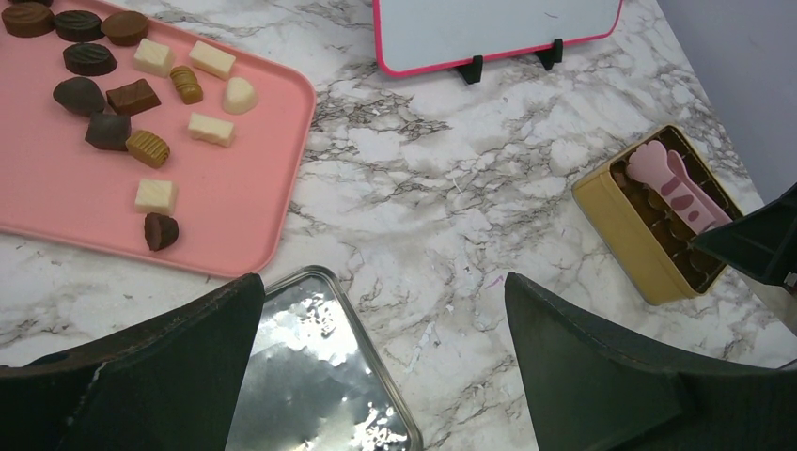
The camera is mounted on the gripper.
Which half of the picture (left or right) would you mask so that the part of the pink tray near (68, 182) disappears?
Left.
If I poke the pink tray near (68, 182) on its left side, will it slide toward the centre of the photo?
Yes.
